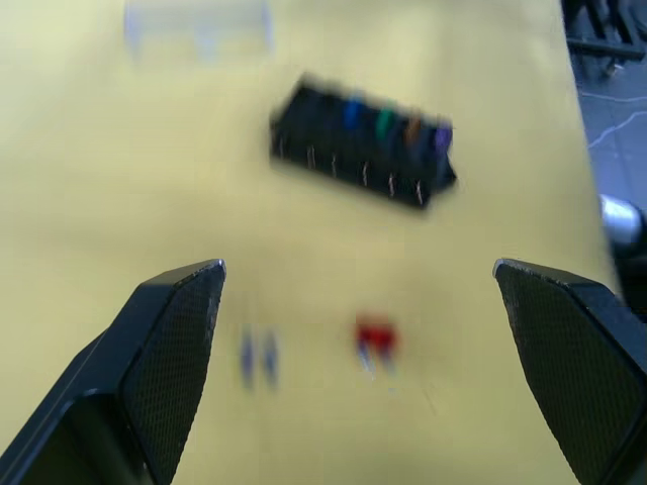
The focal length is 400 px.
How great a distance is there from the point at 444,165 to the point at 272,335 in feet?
0.408

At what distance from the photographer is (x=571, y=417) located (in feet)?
0.231

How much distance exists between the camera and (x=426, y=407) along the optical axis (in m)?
0.152

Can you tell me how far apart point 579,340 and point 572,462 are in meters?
0.023

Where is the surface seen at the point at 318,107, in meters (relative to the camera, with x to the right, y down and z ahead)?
(0.000, -0.073, 0.223)

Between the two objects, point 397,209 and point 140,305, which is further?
point 397,209

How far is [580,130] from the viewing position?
25.8cm

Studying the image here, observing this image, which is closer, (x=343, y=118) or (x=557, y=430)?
(x=557, y=430)

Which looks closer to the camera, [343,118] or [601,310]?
[601,310]

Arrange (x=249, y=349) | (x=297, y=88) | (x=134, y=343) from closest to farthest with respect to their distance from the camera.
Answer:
(x=134, y=343)
(x=249, y=349)
(x=297, y=88)

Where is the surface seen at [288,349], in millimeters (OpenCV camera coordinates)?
(-14, 51, 180)

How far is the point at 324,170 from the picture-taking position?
22.4cm

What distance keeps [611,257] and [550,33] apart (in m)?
0.205

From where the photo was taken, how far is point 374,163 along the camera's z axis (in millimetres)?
210

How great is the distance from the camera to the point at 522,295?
0.297ft

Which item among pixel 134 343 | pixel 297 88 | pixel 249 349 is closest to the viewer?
pixel 134 343

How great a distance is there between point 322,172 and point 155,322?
0.566ft

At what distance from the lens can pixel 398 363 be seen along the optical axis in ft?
0.560

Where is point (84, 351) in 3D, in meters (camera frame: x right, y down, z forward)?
(-0.038, 0.018, 0.063)

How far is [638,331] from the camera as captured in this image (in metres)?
0.062

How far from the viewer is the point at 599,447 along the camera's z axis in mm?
64

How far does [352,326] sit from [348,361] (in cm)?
1.6
